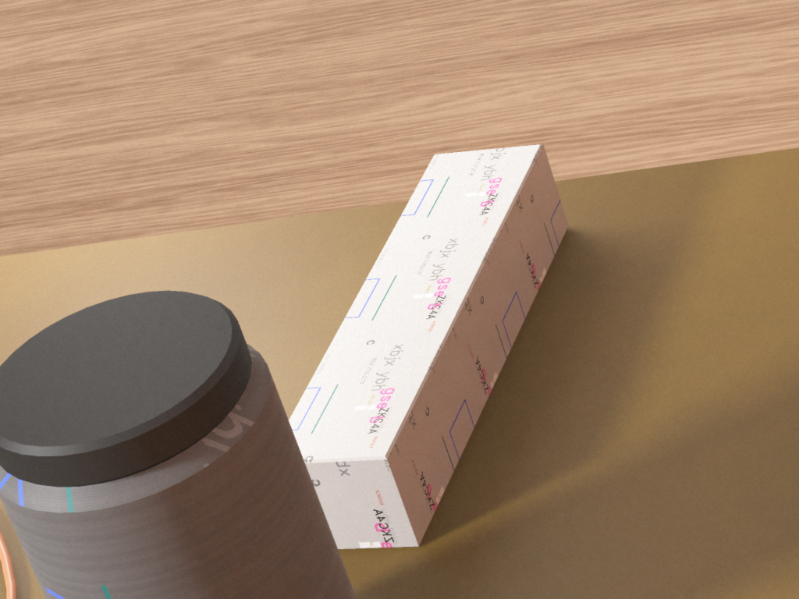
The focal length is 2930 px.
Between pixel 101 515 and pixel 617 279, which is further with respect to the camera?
pixel 617 279

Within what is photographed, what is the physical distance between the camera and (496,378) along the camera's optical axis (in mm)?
1084

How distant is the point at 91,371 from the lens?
0.88m

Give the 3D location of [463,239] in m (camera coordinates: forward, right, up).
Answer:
(1.098, 0.024, 0.022)

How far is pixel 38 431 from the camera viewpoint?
857mm

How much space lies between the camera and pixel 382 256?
1.10m

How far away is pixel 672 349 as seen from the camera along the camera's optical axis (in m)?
1.07

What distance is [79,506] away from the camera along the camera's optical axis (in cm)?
85.2

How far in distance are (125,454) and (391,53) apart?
79.86 inches

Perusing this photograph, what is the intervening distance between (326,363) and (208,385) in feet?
0.66

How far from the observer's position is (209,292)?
120.3cm

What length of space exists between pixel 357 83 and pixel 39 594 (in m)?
1.79

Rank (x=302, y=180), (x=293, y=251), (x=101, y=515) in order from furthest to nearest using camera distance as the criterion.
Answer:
1. (x=302, y=180)
2. (x=293, y=251)
3. (x=101, y=515)

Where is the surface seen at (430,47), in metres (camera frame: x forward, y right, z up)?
(2.839, 0.030, 0.244)

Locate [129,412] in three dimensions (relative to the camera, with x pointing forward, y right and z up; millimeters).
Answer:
(851, -78, -33)

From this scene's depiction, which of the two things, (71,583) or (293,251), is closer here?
(71,583)

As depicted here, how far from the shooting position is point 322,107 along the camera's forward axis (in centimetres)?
279.8

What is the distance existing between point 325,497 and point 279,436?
0.13 m

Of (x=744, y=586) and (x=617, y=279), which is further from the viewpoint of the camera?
(x=617, y=279)

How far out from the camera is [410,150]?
8.769ft

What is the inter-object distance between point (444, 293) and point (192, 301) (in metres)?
0.19

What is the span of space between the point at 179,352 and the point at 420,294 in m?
0.21

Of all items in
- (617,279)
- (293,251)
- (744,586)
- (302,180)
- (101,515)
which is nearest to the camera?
(101,515)
